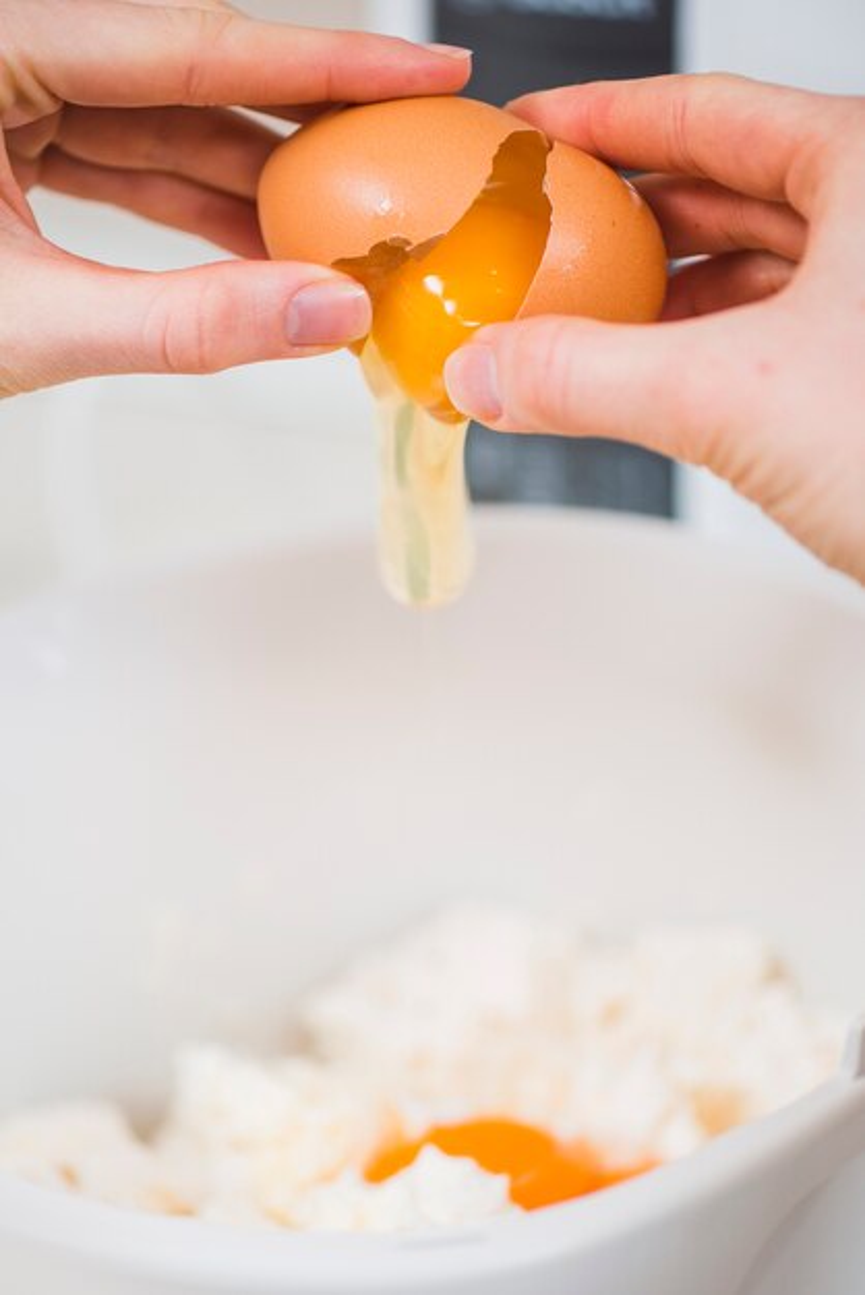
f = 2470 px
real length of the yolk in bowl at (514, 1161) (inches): 1.7
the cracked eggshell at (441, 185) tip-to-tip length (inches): 2.2
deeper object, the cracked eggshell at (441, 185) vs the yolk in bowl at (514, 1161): yolk in bowl
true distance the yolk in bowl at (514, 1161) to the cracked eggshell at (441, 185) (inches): 6.2
